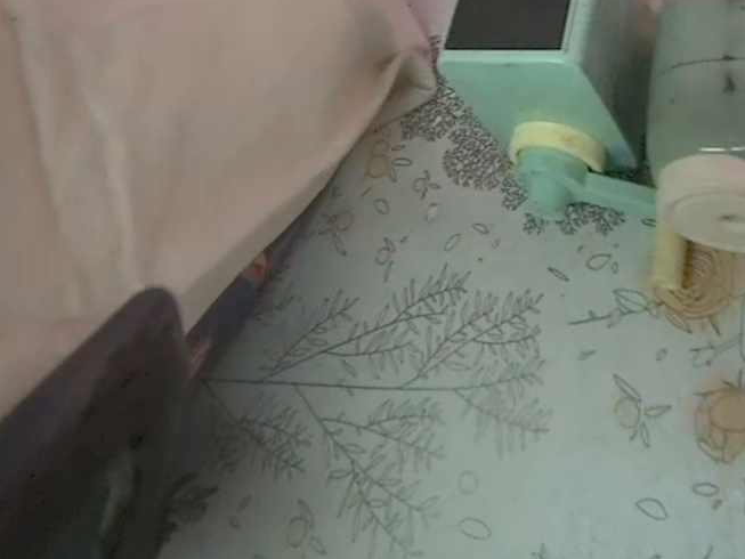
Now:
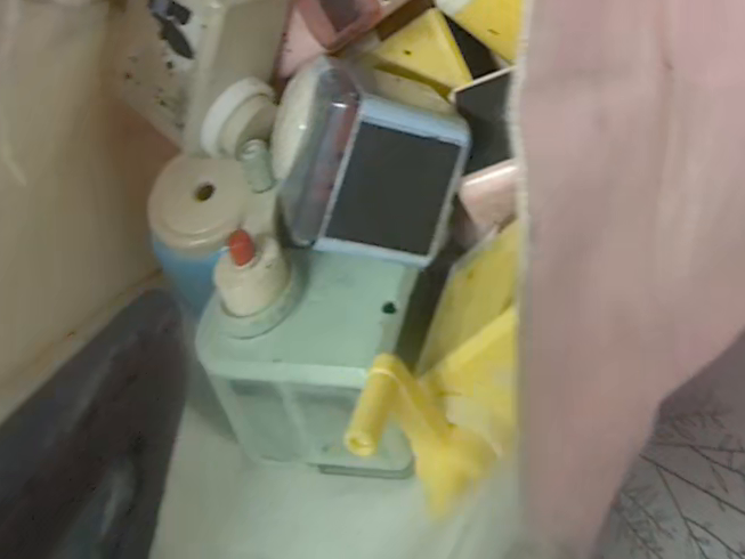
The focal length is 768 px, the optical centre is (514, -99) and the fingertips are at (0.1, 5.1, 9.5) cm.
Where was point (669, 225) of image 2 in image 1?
[77, 173]
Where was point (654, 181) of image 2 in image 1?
[20, 140]
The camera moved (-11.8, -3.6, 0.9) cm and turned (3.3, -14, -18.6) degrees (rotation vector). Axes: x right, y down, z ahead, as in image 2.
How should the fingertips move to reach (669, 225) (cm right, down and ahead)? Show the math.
In image 1: (77, 173)
Lens distortion: small
Without the rotation = (77, 173) rotated by (-3.3, 14, 18.6) degrees = (230, 78)
Disparity in x = 230 − 669 = -439 px
Pixels from centre = 230 − 514 = -284 px
Depth = (focal length × move right − pixels from centre × move ahead) ÷ disparity = (768 × (-11.8) − (-284) × 0.9) ÷ (-439) = (-9062.4 − (-255.6)) ÷ (-439) = -8806.8 ÷ (-439) = 20.1 cm
Right of the camera ≈ 4.0 cm
Down from the camera ≈ 7.9 cm
From the fingertips = (right, down, depth) − fingertips = (4.0, 7.9, 20.1) − (0.1, 5.1, 9.5) = (3.9, 2.8, 10.6) cm
Between the fingers? no
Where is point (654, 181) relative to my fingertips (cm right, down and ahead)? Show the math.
In image 1: (20, 140)
Lens distortion: small
Without the rotation = (20, 140) rotated by (-3.3, 14, 18.6) degrees = (197, 32)
Disparity in x = 197 − 654 = -457 px
Pixels from centre = 197 − 514 = -317 px
Depth = (focal length × move right − pixels from centre × move ahead) ÷ disparity = (768 × (-11.8) − (-317) × 0.9) ÷ (-457) = (-9062.4 − (-285.3)) ÷ (-457) = -8777.1 ÷ (-457) = 19.2 cm
Right of the camera ≈ 3.5 cm
Down from the camera ≈ 6.6 cm
From the fingertips = (right, down, depth) − fingertips = (3.5, 6.6, 19.2) − (0.1, 5.1, 9.5) = (3.4, 1.5, 9.7) cm
Between the fingers? no
